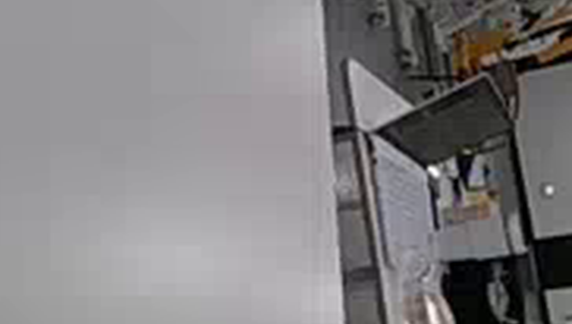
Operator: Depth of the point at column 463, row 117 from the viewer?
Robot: About 1280 mm
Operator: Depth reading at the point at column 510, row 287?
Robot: About 1581 mm
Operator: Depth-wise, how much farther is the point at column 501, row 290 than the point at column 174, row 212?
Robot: About 1124 mm
